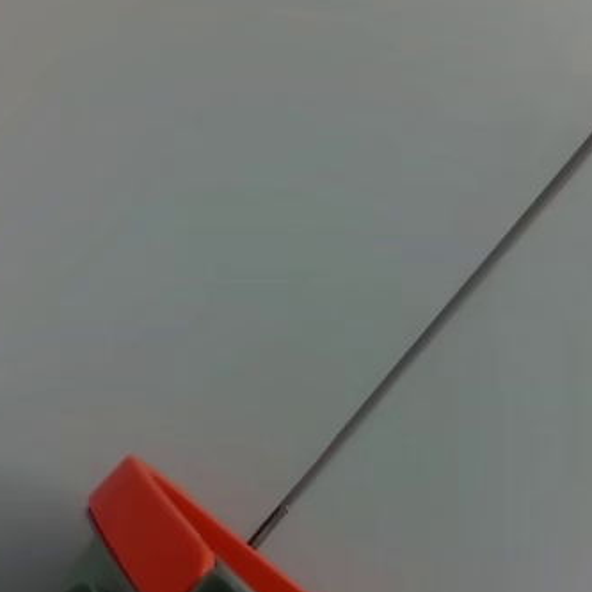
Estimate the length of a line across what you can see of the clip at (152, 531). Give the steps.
True span ≈ 2.6 cm
Edge pixels: (114, 559), (181, 511)
Span in the image = √((181 − 114)² + (559 − 511)²) = 82 px
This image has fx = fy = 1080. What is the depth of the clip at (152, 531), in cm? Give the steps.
Depth = focal length × true span / span in the image = 1080 × 2.6 / 82 = 34.2 cm
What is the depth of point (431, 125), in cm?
46.5
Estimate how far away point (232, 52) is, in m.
0.429
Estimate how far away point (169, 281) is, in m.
0.444
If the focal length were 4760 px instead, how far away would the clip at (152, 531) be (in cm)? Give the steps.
Depth = focal length × true span / span in the image = 4760 × 2.6 / 82 = 150.9 cm
